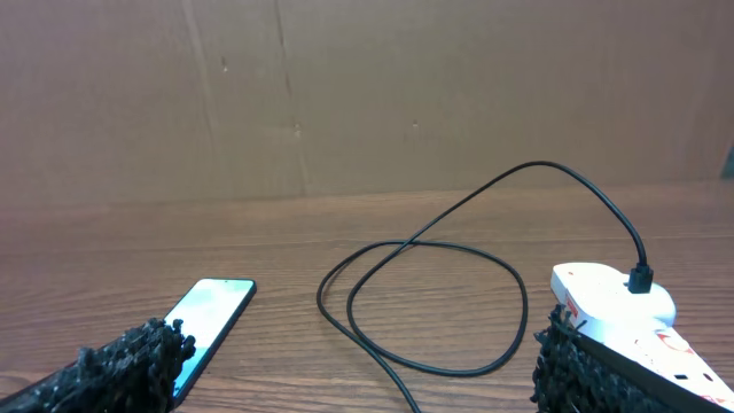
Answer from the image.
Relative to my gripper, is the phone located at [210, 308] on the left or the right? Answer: The answer is left.
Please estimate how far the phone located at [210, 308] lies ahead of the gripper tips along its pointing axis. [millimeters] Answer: Roughly 237 mm.
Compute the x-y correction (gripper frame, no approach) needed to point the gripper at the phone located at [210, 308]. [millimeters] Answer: Shift 163 mm left and 190 mm down.
